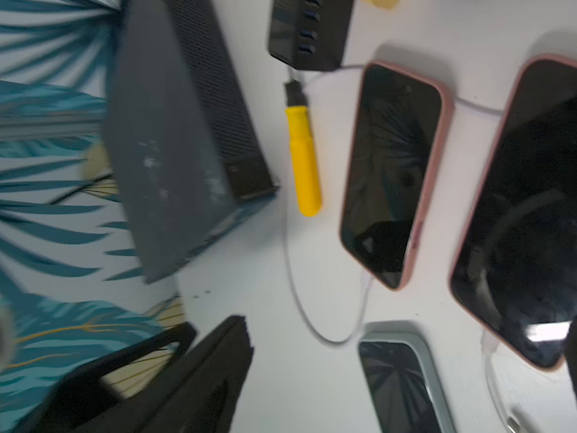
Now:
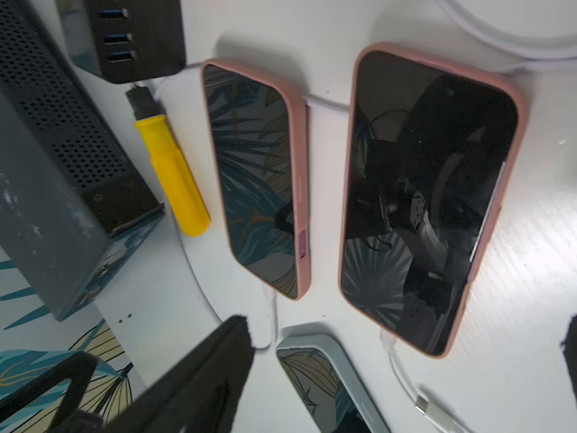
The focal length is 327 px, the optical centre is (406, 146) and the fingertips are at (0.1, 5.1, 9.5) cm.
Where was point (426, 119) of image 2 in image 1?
out of view
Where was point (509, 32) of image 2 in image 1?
out of view
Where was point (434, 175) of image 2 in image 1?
out of view
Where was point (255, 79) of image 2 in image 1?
[415, 78]
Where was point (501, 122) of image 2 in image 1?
out of view
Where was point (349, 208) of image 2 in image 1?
[479, 205]
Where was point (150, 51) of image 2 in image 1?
[323, 49]
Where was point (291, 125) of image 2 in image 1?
[439, 120]
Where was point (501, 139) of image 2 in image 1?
out of view
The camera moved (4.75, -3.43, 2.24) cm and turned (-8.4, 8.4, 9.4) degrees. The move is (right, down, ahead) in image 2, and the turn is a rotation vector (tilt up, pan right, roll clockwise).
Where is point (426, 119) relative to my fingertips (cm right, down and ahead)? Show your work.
In image 1: out of view, so can't triangulate
Depth by eye ≈ 13.7 cm
Right of the camera = (x - centre x) · depth / focal length = (426 - 406) · 13.7 / 327 = 0.8 cm
Down from the camera = (y - centre y) · depth / focal length = (119 - 146) · 13.7 / 327 = -1.1 cm
From the fingertips = (right, down, depth) - fingertips = (0.8, -1.1, 13.7) - (0.1, 5.1, 9.5) = (0.7, -6.2, 4.2) cm
If I closed now, would that point be between the fingertips? no
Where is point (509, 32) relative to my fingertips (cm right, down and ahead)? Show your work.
In image 1: out of view, so can't triangulate
Depth by eye ≈ 12.1 cm
Right of the camera ≈ 3.8 cm
Down from the camera ≈ -3.9 cm
From the fingertips = (right, down, depth) - fingertips = (3.8, -3.9, 12.1) - (0.1, 5.1, 9.5) = (3.7, -9.0, 2.6) cm
If I closed now, would that point be between the fingertips? no
